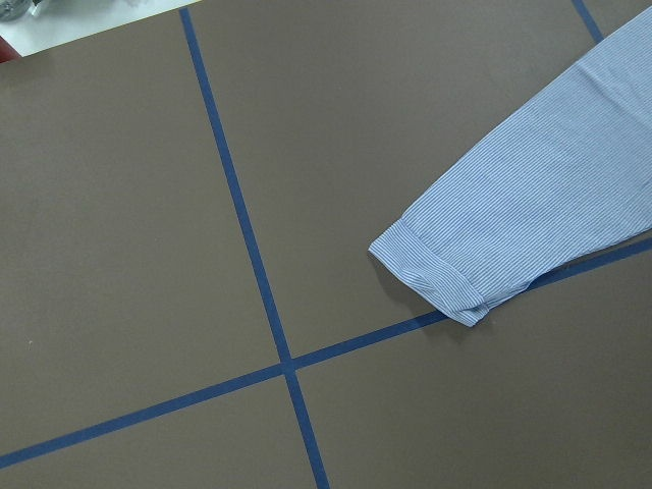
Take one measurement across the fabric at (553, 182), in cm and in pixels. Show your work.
Actual size ≈ 14.9 cm
Edge pixels: (504, 122), (605, 246)
Size in the image = sqrt((605 - 504)^2 + (246 - 122)^2) = 160 px
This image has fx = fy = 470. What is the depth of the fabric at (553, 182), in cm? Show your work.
Distance from the camera = focal length * actual size / size in the image = 470 * 14.9 / 160 = 43.8 cm
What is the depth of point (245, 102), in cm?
48.4
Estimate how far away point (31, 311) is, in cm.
43.9
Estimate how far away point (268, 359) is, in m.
0.420
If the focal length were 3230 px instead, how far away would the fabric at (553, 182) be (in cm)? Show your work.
Distance from the camera = focal length * actual size / size in the image = 3230 * 14.9 / 160 = 300.8 cm
